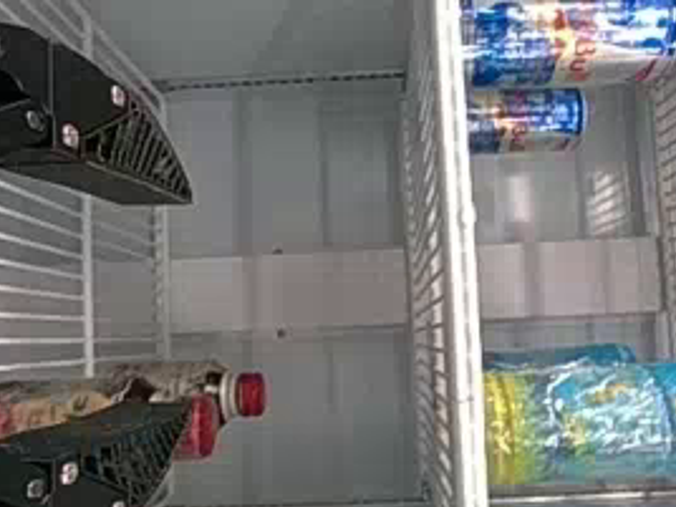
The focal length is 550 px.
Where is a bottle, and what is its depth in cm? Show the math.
Pixel: (631, 422)
Opposite edges: (652, 368), (656, 479)
Span in pixels = √((656 - 652)² + (479 - 368)²) = 111 px
True span ≈ 6.2 cm
Depth = focal length · true span / span in pixels = 550 · 6.2 / 111 = 30.7 cm
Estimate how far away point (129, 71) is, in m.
0.55
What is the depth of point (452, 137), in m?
0.27
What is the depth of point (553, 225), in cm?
63.1
